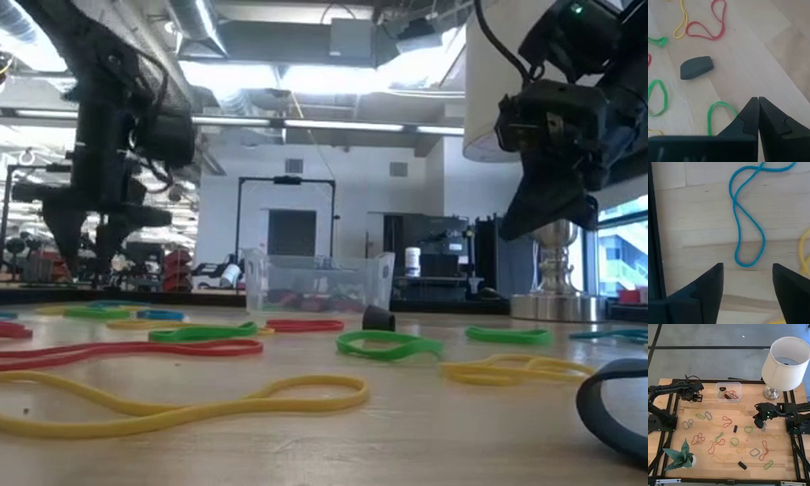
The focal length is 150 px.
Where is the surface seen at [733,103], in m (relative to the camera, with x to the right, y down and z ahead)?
(0.007, 0.030, 0.207)

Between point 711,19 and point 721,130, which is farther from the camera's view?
point 711,19

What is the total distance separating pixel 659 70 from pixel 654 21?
11.4 cm

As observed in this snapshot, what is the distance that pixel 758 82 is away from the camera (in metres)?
0.200

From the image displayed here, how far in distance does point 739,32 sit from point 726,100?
4.12 inches

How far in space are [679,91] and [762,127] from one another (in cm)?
18.6

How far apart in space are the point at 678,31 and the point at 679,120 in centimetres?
15.8

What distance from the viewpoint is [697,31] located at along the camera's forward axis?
0.886 ft

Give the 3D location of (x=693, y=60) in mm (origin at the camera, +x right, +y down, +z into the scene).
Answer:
(-51, -30, 229)

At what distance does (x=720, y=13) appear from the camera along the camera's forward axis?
0.852ft

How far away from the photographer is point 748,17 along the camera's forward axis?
234mm

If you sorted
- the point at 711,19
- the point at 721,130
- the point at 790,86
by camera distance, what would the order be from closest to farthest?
the point at 790,86 < the point at 721,130 < the point at 711,19

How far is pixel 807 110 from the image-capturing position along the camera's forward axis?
0.548 feet

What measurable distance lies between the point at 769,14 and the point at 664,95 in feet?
0.677

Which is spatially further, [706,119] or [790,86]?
[706,119]

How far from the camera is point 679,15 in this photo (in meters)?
0.300

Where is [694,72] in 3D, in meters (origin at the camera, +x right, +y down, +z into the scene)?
(-0.050, -0.012, 0.232)

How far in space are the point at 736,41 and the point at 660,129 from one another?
178mm

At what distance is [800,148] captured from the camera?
0.044 metres

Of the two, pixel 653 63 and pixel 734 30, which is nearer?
pixel 734 30

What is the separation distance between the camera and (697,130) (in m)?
0.218

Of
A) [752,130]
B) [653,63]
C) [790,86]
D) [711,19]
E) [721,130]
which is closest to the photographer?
[752,130]

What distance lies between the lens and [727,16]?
25.2 centimetres
